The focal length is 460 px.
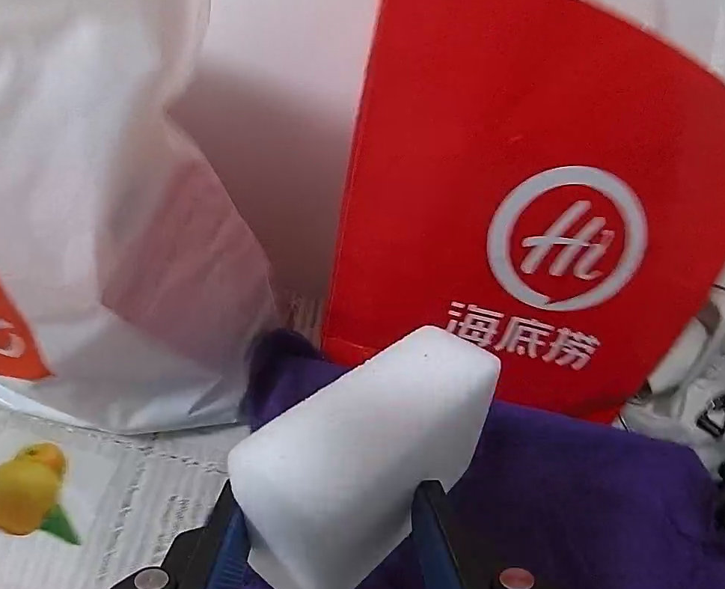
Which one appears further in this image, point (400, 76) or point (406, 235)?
point (406, 235)

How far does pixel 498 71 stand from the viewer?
173 millimetres

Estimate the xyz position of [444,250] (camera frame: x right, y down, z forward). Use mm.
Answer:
(41, -23, 228)

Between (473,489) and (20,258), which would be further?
(473,489)

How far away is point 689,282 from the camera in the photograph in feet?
0.724

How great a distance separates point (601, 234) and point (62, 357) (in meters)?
0.259

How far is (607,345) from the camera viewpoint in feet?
0.824

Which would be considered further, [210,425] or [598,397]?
[598,397]

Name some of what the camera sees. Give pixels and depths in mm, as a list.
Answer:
- white sponge block (363,455): 97 mm
- white plastic shopping bag (41,118): 112 mm
- purple cloth (587,515): 261 mm
- fruit-printed sheet (26,492): 196 mm

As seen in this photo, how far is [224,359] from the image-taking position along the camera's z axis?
0.784 ft

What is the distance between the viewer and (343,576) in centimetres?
10.2

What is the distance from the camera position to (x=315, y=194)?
13.10 inches

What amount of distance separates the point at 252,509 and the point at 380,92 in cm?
16.8

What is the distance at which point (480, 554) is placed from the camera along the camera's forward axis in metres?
0.075

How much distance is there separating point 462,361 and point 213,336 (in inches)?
5.55

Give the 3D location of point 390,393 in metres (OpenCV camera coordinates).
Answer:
(0.007, 0.025, 0.114)

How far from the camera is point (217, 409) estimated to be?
9.75 inches

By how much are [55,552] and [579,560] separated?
0.316m
